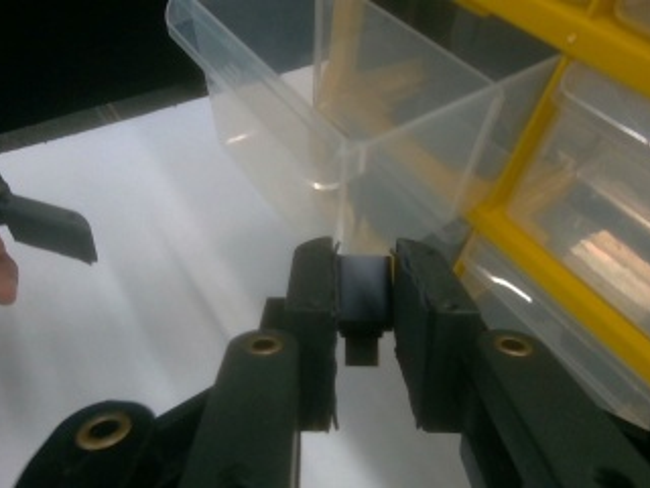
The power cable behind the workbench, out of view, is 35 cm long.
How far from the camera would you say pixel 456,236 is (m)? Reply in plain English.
Depth: 0.243 meters.
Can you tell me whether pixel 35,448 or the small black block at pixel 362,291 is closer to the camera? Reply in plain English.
That would be the small black block at pixel 362,291.
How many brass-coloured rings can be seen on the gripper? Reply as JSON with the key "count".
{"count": 3}
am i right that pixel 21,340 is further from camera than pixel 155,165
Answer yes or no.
no
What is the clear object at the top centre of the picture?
It is a clear plastic drawer that has been pulled open.
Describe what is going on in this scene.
A black two-fingered gripper is holding a small dark block over a white surface. Beyond it is a yellow-framed storage unit with clear plastic drawers, one of which is pulled open. Part of another dark object and what looks like a fingertip show at the left edge.
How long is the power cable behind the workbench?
35 cm
